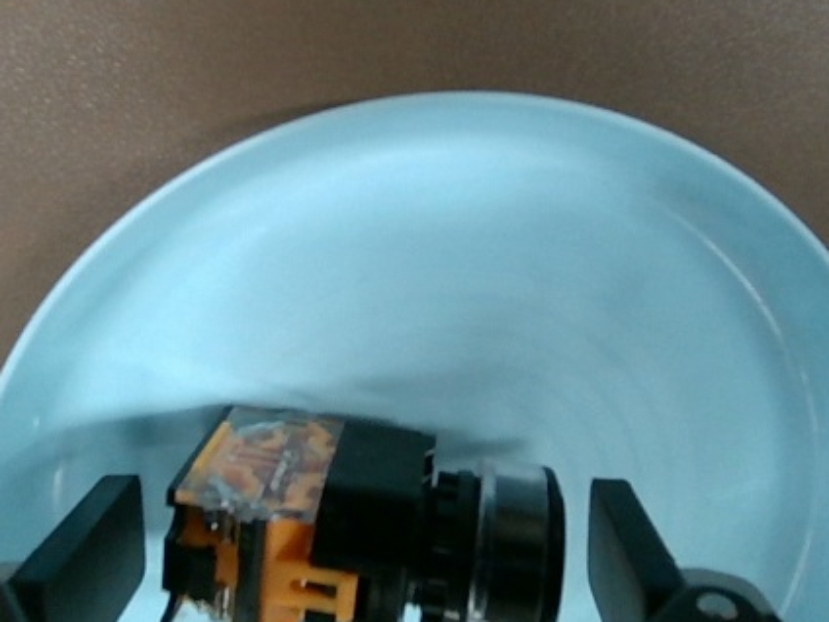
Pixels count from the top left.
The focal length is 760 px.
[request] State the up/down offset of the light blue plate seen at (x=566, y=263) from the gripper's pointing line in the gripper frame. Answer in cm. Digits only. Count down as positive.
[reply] -5.8
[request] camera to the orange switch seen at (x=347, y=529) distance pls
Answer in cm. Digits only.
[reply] 12.6
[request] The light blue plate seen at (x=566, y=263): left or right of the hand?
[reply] right
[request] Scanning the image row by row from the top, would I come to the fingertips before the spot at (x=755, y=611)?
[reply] yes
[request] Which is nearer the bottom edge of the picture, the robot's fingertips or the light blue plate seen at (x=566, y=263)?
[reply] the robot's fingertips
